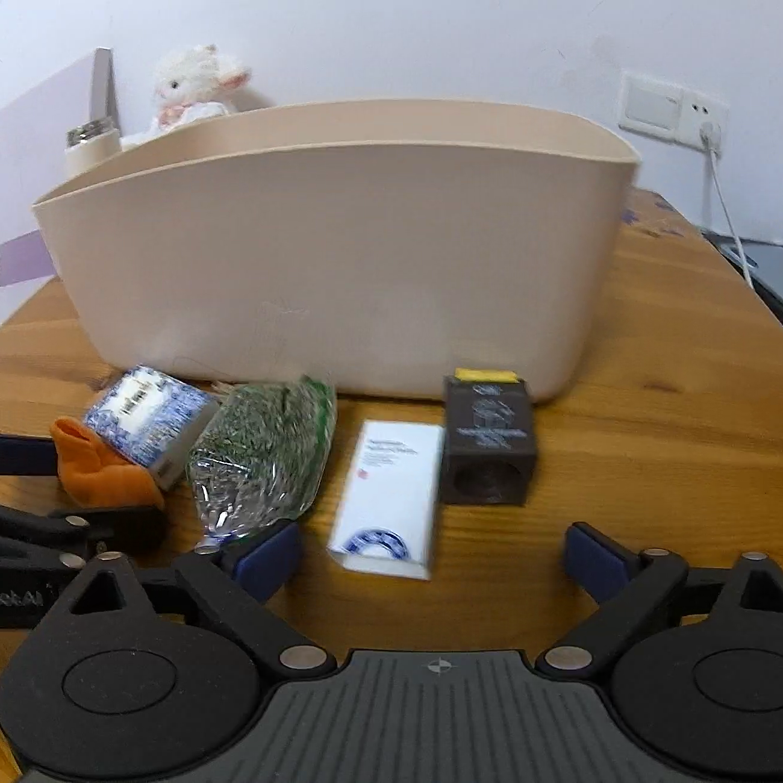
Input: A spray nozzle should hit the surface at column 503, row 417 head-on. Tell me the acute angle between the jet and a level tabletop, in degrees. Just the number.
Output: 89
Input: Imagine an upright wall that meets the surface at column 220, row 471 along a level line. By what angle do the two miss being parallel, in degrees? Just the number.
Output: 67
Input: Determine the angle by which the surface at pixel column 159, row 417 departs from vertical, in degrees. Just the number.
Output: 87
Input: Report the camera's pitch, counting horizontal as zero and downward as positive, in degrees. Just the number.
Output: 41
